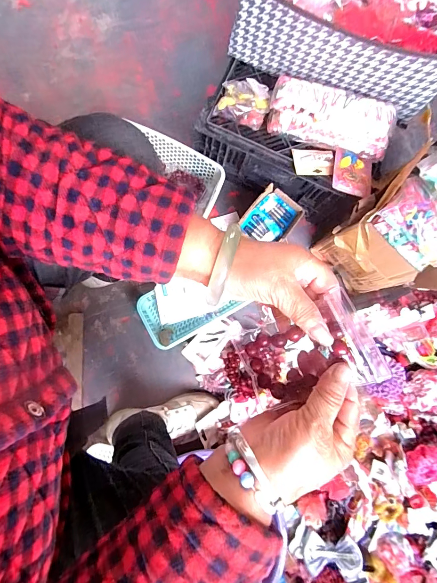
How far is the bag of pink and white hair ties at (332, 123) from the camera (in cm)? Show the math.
Edge pixels: (270, 100), (389, 135)
True span ≈ 23.9 cm
Span in pixels = sqrt((389 - 270)^2 + (135 - 100)^2) = 124 px
Focal length ≈ 320 px
Depth = focal length * true span / span in pixels = 320 * 23.9 / 124 = 61.7 cm
